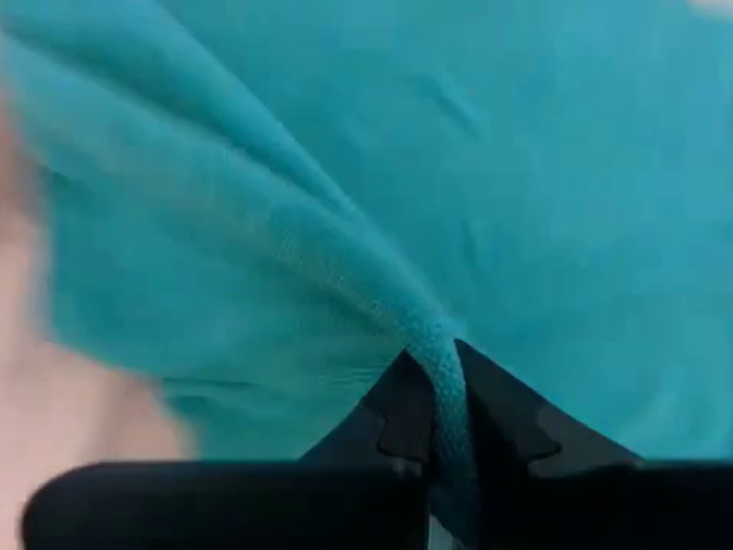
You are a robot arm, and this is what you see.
- Which one's nearer, the towel at (x=443, y=367) or the point at (x=538, y=112)?
- The towel at (x=443, y=367).
- Which one's nearer, the point at (x=75, y=121) or the point at (x=642, y=359)?
- The point at (x=75, y=121).
- Judging from the image, how far is the towel at (x=443, y=367) from the point at (x=75, y=121) in cm?
- About 17.6 cm.
- Estimate the camera's range to the point at (x=550, y=34). Give it in cm.
- About 24.4 cm.
- Determine whether the point at (x=437, y=67) is positioned at a distance of less than 10 cm from the camera. Reply YES or NO.
- NO.
- In the actual world, the point at (x=437, y=67) is how far from the point at (x=602, y=115) in cm?
- About 8.6 cm.
- Report the point-to-point distance between the point at (x=550, y=34) and the point at (x=642, y=359). Give it in cm.
- About 16.6 cm.
